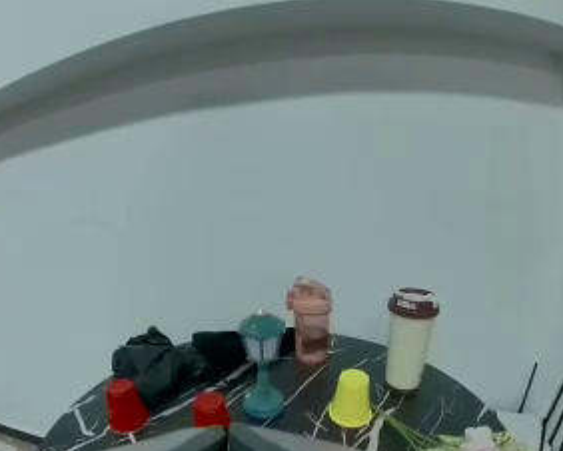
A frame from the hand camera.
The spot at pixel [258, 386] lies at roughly 47.7 centimetres from the camera.
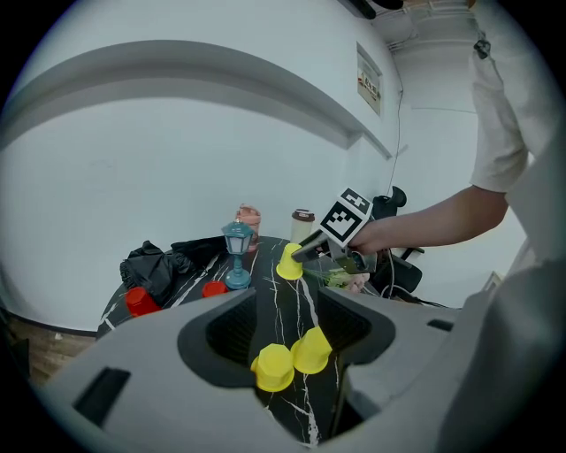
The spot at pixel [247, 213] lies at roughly 49.3 centimetres from the camera.
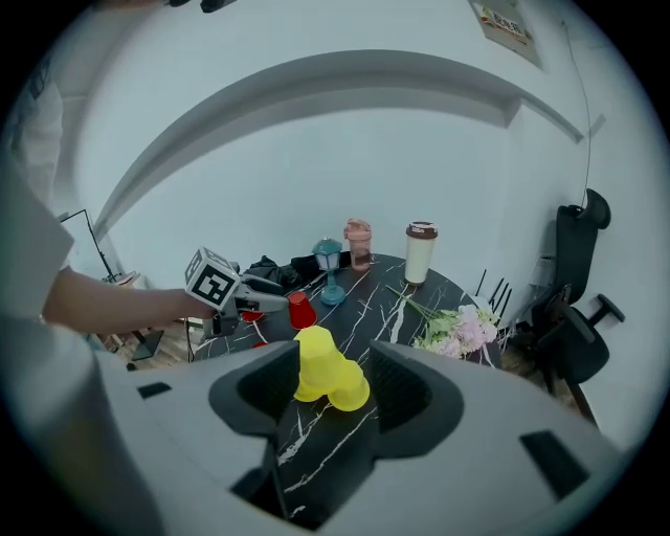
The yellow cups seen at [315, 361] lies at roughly 15.8 centimetres from the camera.
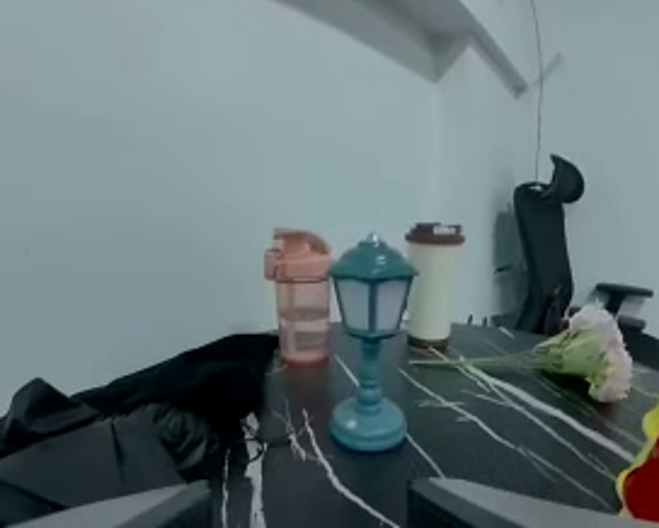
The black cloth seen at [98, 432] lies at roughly 19.9 centimetres from the camera.
